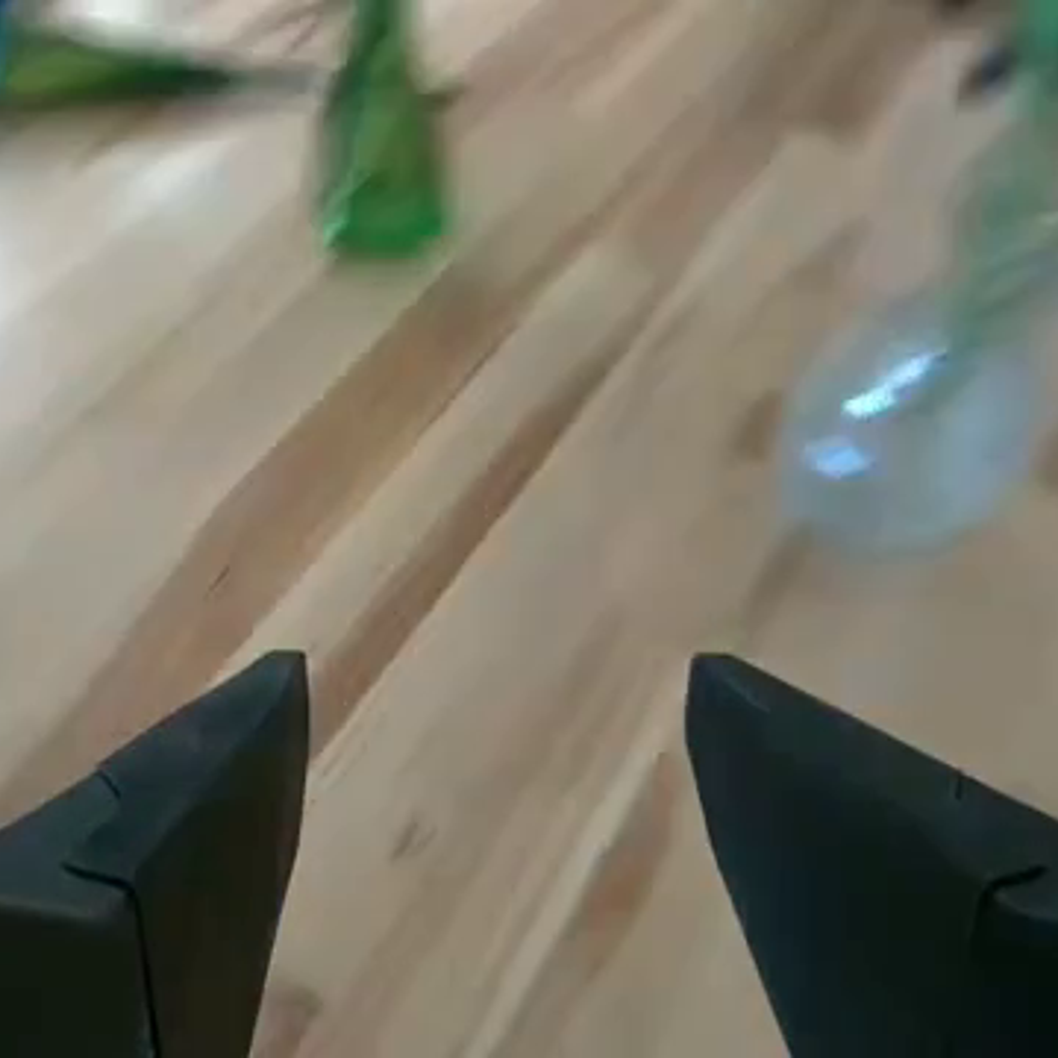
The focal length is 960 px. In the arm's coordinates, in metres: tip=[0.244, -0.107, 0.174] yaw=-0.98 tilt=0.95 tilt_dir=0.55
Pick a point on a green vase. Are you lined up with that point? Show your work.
Green vase: at (380, 142)
Spot straight below the gripper: (425, 990)
Error right in the picture: about -0.020 m
Error up in the picture: about 0.316 m
Picture right, in the arm's axes = (cos(yaw), sin(yaw)) = (cos(-0.98), sin(-0.98)) = (0.557, -0.830)
Picture up, in the arm's axes = (-sin(yaw), cos(yaw)) = (0.830, 0.557)
Move = error right * picture right + error up * picture up = -0.020 * (0.557, -0.830) + 0.316 * (0.830, 0.557) = (0.251, 0.193) m
New position = tip + move = (0.244, -0.107) + (0.251, 0.193) = (0.495, 0.086) m
Length of the move = sqrt(0.251^2 + 0.193^2) = 0.317 m
Lined up (within 0.02 m)? 0.317 >= 0.02, so no
